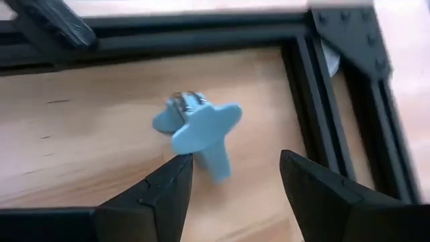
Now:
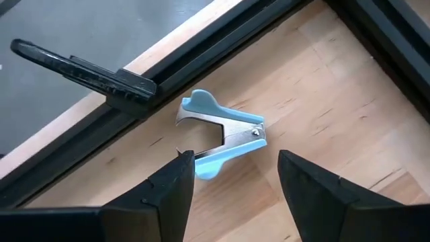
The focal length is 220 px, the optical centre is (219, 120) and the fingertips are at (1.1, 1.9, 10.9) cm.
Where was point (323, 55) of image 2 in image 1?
[263, 96]
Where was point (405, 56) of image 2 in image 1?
[321, 130]
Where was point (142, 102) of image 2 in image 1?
[66, 45]
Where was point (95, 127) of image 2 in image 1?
out of view
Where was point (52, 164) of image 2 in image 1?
out of view
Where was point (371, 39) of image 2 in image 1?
[302, 102]
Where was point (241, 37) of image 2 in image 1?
[206, 42]
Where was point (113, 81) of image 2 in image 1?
[39, 2]
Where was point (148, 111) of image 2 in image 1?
[67, 62]
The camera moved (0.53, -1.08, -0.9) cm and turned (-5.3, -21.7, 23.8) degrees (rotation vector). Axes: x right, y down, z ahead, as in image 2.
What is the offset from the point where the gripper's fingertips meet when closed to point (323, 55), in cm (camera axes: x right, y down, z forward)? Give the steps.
Match in image 1: (263, 96)
Lens distortion: small
With the camera's turn undone = (263, 96) rotated by (5.3, 21.7, -23.8) degrees = (339, 32)
Disparity in y = 32 - 55 = -23 px
Pixels from centre = 32 - 120 = -88 px
Depth = (focal length · move down - pixels from centre · move ahead) / disparity = (220 · (-1.08) - (-88) · (-0.9)) / (-23) = (-237.6 - 79.2) / (-23) = -316.8 / (-23) = 13.8 cm
Right of the camera = (x - centre x) · depth / focal length = (323 - 219) · 13.8 / 220 = 6.5 cm
Down from the camera = (y - centre y) · depth / focal length = (55 - 120) · 13.8 / 220 = -4.1 cm
From the fingertips = (right, down, depth) - fingertips = (6.5, -4.1, 13.8) - (1.1, 1.9, 10.9) = (5.4, -6.0, 2.9) cm
Would the fingertips close on that exact spot? no
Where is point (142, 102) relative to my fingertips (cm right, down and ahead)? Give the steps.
Match in image 1: (66, 45)
Lens distortion: small
With the camera's turn undone = (66, 45) rotated by (5.3, 21.7, -23.8) degrees = (147, 80)
Disparity in y = 80 - 102 = -22 px
Pixels from centre = 80 - 120 = -40 px
Depth = (focal length · move down - pixels from centre · move ahead) / disparity = (220 · (-1.08) - (-40) · (-0.9)) / (-22) = (-237.6 - 36) / (-22) = -273.6 / (-22) = 12.4 cm
Right of the camera = (x - centre x) · depth / focal length = (142 - 219) · 12.4 / 220 = -4.3 cm
Down from the camera = (y - centre y) · depth / focal length = (102 - 120) · 12.4 / 220 = -1.0 cm
From the fingertips = (right, down, depth) - fingertips = (-4.3, -1.0, 12.4) - (1.1, 1.9, 10.9) = (-5.4, -2.9, 1.5) cm
Would the fingertips close on that exact spot? no
